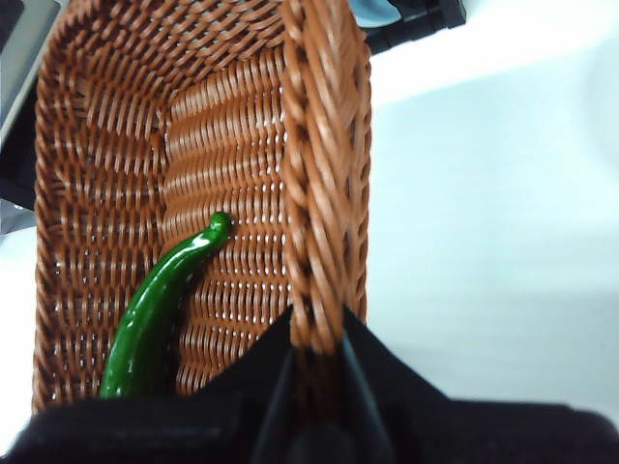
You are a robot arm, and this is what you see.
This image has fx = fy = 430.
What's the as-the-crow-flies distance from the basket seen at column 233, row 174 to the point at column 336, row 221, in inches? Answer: ~4.7in
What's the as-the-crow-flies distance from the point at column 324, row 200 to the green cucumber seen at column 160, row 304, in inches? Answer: ~5.5in
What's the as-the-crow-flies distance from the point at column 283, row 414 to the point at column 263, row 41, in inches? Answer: ~6.8in
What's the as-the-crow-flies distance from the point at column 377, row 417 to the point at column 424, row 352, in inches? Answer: ~9.3in
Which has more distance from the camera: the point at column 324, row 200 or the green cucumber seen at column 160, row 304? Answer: The green cucumber seen at column 160, row 304.
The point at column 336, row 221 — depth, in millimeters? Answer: I'd say 108mm.
